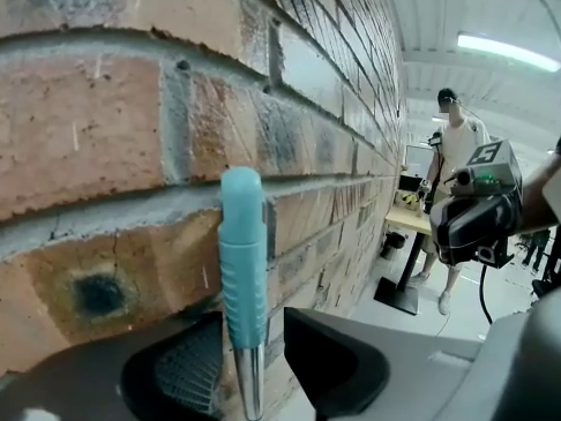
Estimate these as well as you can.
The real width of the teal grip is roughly 0.023 metres.
